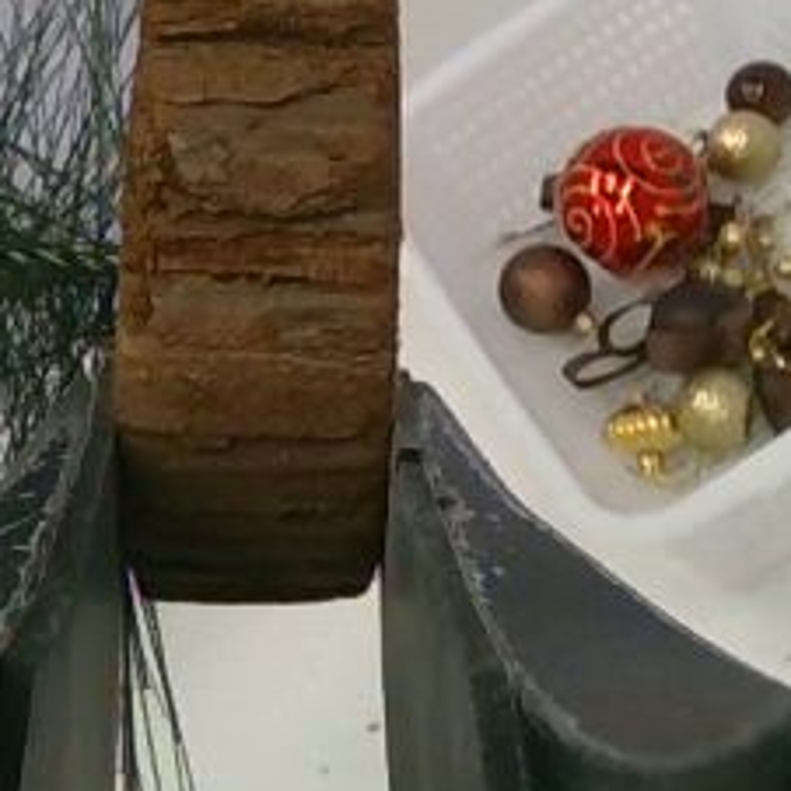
<question>Of two statements, 'the red bauble is left of the centre' and 'the red bauble is right of the centre', which is true, the first or the second?</question>
<answer>The second.</answer>
<question>Which way should the gripper drift, left or right, to bump into the red bauble?</question>
<answer>Right.</answer>
<question>Suppose this picture is shown in an ordinary, unmirrored preview. Does the brown ball at pixel [547, 281] appear on the right or left side of the gold ball at pixel [747, 141]?</question>
<answer>Left.</answer>
<question>If this image were mirrored left-to-right, would the gold ball at pixel [747, 141] then be to the right or left of the brown ball at pixel [547, 281]?</question>
<answer>Left.</answer>
